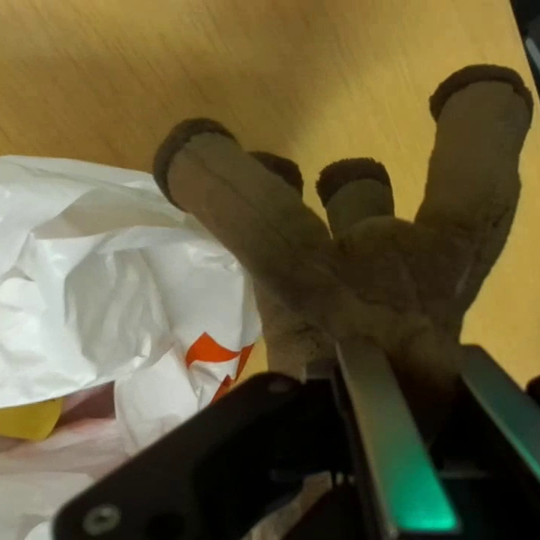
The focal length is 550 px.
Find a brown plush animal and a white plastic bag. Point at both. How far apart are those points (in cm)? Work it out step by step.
Brown plush animal: at (379, 282), depth ≈ 12.9 cm
White plastic bag: at (16, 276), depth ≈ 22.0 cm
Offset across the image ≈ 12.9 cm
Depth offset = 22.0 − 12.9 = 9.1 cm
Distance = √(offset across the image² + depth offset²) = √(12.9² + 9.1²) = 15.8 cm
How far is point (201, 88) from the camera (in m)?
0.315
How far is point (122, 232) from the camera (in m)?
0.212
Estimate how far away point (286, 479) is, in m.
0.120
